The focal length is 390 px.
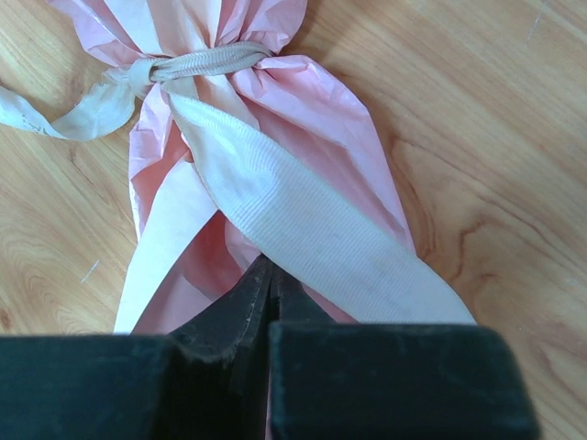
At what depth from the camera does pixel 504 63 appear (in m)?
0.122

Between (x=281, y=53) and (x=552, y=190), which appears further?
(x=281, y=53)

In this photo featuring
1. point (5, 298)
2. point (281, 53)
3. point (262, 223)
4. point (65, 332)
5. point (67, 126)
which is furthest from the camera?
point (5, 298)

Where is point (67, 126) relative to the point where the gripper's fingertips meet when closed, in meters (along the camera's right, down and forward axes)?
(-0.111, -0.066, 0.055)

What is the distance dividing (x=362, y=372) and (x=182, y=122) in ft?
0.319

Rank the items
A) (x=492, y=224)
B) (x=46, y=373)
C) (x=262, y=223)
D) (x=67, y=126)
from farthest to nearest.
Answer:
(x=67, y=126)
(x=492, y=224)
(x=262, y=223)
(x=46, y=373)

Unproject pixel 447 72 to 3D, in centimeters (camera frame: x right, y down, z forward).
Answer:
(5.1, -4.8, 12.9)

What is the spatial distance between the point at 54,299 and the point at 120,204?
0.090 meters

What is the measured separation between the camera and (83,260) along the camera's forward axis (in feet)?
0.734

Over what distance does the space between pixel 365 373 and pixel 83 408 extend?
0.022 metres

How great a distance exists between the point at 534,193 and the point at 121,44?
0.163 meters

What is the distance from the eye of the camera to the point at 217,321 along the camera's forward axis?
0.279 ft

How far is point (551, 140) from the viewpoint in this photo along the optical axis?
4.71 inches

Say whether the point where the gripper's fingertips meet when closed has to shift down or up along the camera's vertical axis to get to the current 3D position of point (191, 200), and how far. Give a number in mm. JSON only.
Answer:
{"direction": "up", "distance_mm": 23}

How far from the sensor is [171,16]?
140 millimetres

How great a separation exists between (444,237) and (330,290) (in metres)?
0.052

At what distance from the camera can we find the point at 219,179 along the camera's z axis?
0.350 ft

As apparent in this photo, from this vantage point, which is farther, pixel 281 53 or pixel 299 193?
pixel 281 53

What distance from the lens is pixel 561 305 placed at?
12.5cm

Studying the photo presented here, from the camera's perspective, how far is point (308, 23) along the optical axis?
0.147m

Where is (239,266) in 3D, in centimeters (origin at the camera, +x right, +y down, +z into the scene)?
(-2.0, 1.7, 14.8)

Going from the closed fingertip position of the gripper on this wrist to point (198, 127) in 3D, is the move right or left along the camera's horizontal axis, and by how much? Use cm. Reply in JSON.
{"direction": "left", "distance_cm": 1.9}

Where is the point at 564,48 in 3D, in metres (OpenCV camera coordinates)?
(0.080, -0.051, 0.115)

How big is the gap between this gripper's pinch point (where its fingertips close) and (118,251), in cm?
10.6

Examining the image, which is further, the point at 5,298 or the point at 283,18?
the point at 5,298

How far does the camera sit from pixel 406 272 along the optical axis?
0.112 metres
